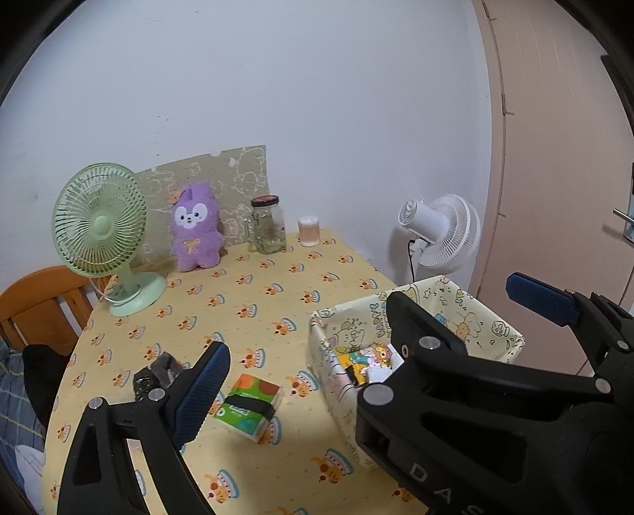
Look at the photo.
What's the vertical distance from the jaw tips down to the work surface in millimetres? approximately 168 millimeters
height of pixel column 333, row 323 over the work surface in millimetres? approximately 84 millimeters
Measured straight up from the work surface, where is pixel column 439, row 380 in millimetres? approximately 209 millimeters
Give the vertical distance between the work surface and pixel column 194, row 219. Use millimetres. approximately 127 millimeters
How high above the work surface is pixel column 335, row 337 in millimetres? approximately 62 millimeters
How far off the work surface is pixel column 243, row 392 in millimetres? approximately 23 millimeters
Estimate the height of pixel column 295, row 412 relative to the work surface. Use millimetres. approximately 0 millimeters
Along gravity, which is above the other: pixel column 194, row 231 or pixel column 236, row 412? pixel column 194, row 231
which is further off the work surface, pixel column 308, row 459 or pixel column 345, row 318 pixel column 345, row 318
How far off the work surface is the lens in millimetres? approximately 265 millimeters
